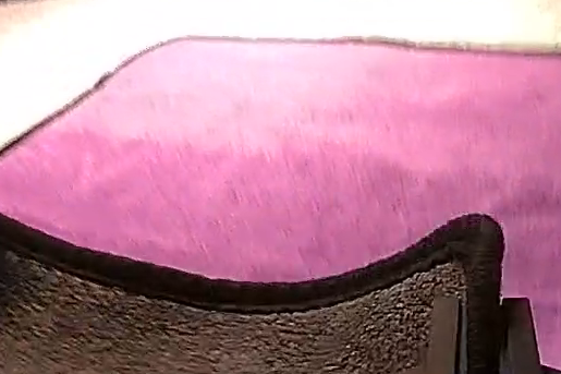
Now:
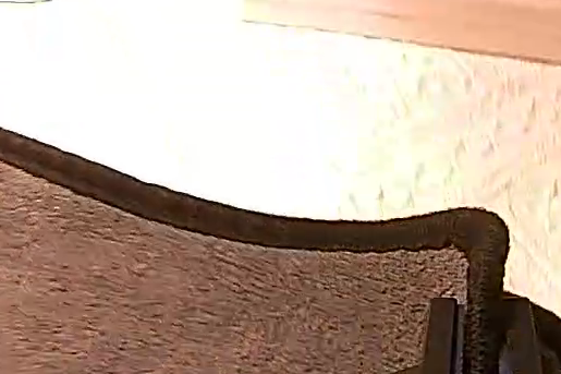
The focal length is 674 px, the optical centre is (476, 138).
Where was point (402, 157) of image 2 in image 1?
[512, 22]
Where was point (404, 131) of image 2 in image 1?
[510, 14]
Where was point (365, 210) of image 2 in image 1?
[501, 37]
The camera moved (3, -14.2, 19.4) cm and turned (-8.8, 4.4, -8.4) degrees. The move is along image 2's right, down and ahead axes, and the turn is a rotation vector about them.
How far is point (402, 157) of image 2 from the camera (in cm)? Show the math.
In image 1: (512, 22)
Lens distortion: small
Corrected for the turn = (512, 22) rotated by (8.8, -4.4, 8.4) degrees = (486, -85)
Parallax in y = -85 - 157 = -242 px
Pixels from centre = -85 - 138 = -223 px
Depth = (focal length · move down - pixels from centre · move ahead) / parallax = (674 · (-14.2) - (-223) · 19.4) / (-242) = (-9570.8 - (-4326.2)) / (-242) = -5244.6 / (-242) = 21.7 cm
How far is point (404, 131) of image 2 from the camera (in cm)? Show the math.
In image 1: (510, 14)
Lens distortion: small
Corrected for the turn = (510, 14) rotated by (8.8, -4.4, 8.4) degrees = (485, -94)
Parallax in y = -94 - 131 = -225 px
Pixels from centre = -94 - 138 = -232 px
Depth = (focal length · move down - pixels from centre · move ahead) / parallax = (674 · (-14.2) - (-232) · 19.4) / (-225) = (-9570.8 - (-4500.8)) / (-225) = -5070 / (-225) = 22.5 cm
